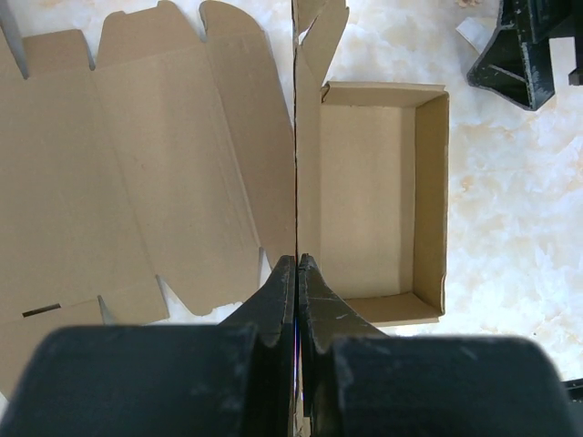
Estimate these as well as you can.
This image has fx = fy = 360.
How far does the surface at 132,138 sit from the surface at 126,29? About 89 millimeters apart.
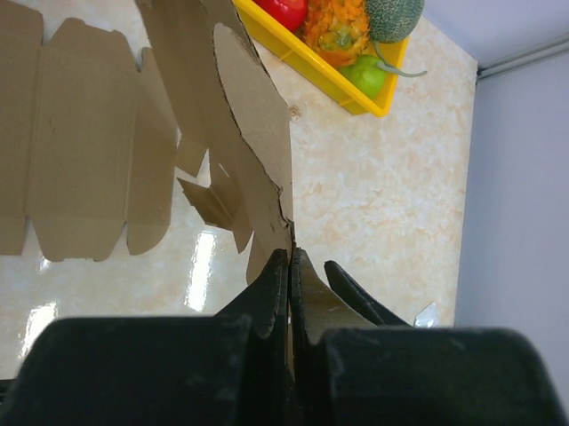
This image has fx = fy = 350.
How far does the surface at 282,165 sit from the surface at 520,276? About 780 millimeters apart.
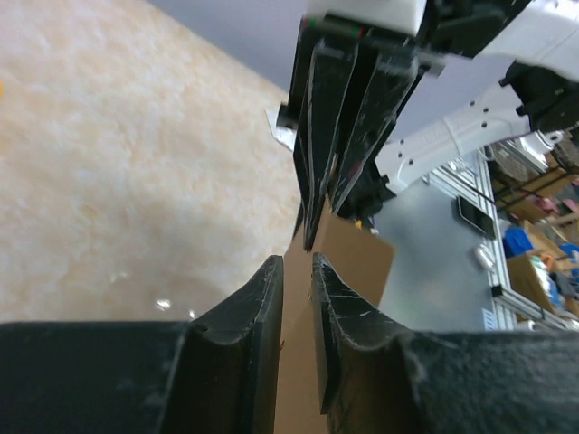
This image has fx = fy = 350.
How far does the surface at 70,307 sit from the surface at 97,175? About 171 millimeters apart.
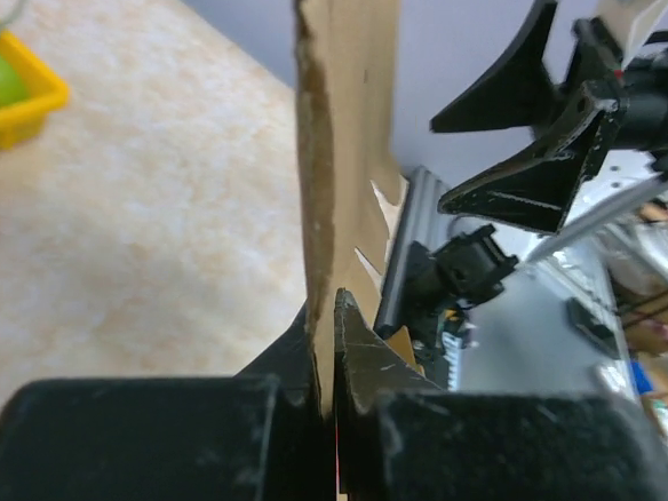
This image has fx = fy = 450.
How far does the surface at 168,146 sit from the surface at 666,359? About 3450 millimeters apart.
